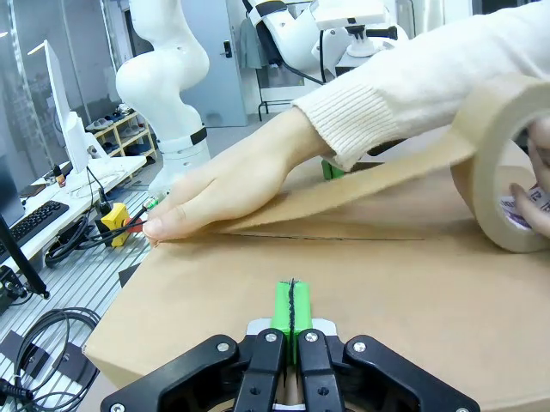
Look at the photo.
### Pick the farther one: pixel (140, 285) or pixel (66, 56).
pixel (66, 56)

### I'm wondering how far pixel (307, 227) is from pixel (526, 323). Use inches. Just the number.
6.5

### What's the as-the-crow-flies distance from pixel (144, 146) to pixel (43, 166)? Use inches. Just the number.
48.5

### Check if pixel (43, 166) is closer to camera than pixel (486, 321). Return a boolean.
false

